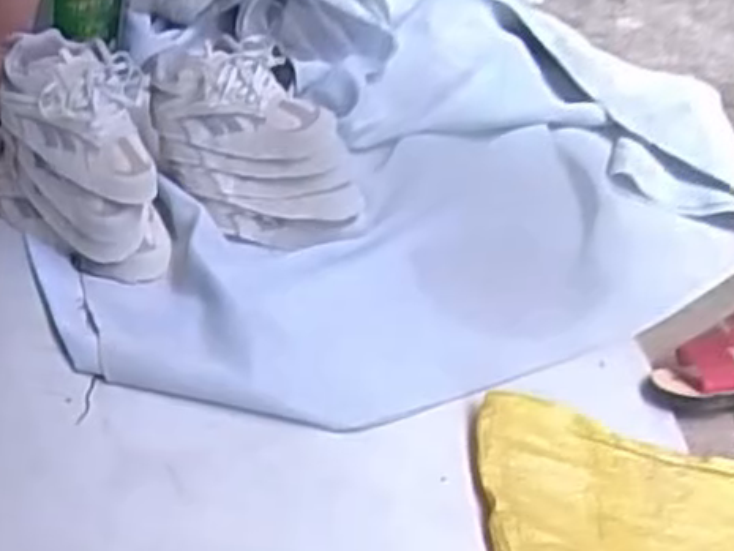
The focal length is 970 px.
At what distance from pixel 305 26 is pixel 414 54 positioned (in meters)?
0.17

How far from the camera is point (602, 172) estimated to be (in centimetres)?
153.0

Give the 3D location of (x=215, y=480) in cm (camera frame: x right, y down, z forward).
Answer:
(-14.8, 20.4, 96.1)

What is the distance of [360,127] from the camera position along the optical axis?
4.778ft

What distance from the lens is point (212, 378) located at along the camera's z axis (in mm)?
1058

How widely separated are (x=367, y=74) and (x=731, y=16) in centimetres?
87.1

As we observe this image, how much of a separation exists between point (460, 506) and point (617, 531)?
0.15 meters

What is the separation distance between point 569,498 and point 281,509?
0.967ft

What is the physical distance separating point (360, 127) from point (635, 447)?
0.57 m

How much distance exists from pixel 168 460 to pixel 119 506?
0.07 m

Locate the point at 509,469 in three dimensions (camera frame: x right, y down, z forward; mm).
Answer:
(133, 198, 1056)

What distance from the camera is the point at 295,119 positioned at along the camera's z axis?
3.947ft

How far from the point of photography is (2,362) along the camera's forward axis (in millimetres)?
1017

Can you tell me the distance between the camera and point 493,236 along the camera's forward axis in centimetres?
135.4

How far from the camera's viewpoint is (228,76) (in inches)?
47.14

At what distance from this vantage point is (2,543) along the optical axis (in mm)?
868

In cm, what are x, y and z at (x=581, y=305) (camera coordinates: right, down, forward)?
(24.0, 4.2, 131.4)

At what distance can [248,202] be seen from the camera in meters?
1.24
